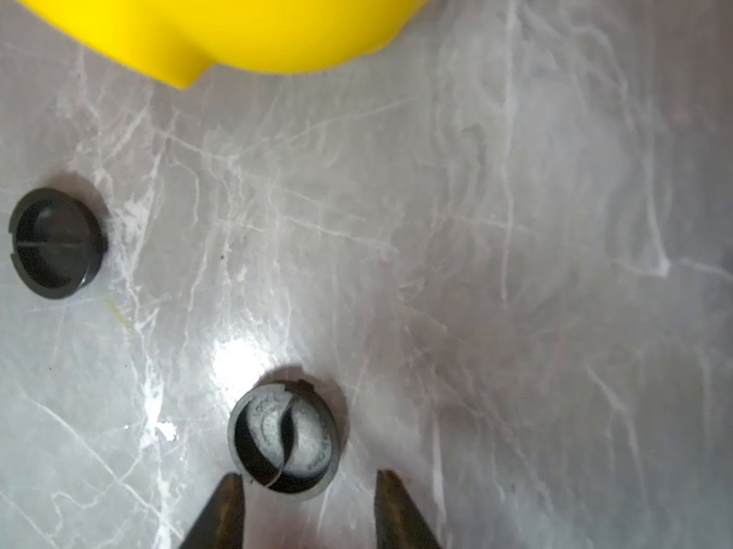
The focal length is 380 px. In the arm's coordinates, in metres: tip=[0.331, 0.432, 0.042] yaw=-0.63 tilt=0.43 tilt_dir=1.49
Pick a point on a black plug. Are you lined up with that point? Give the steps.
Black plug: at (283, 447)
Where the gripper would land: (329, 445)
Gap right in the picture: about -0.015 m
Gap up in the picture: about -0.003 m
Picture right, in the arm's axes = (cos(yaw), sin(yaw)) = (cos(-0.63), sin(-0.63)) = (0.808, -0.589)
Picture up, in the arm's axes = (-sin(yaw), cos(yaw)) = (0.589, 0.808)
Move = gap right * picture right + gap up * picture up = -0.015 * (0.808, -0.589) + (-0.003) * (0.589, 0.808) = (-0.014, 0.006) m
Goal = tip + move = (0.331, 0.432) + (-0.014, 0.006) = (0.317, 0.438) m
Length of the move = sqrt((-0.014)^2 + 0.006^2) = 0.015 m
Lined up (within 0.02 m)? 0.015 < 0.02, so yes
